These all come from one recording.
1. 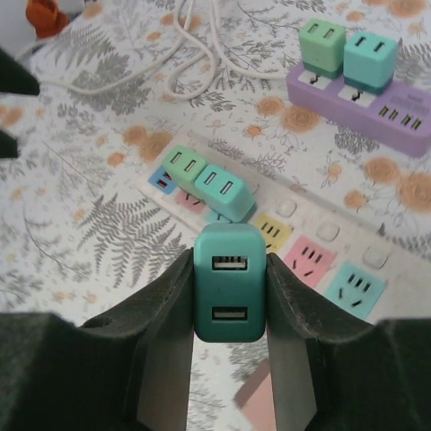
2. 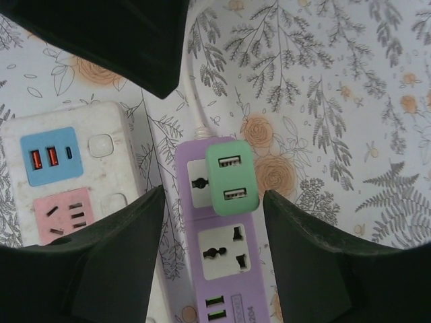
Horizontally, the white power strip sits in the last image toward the left.
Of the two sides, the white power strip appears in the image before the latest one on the right.
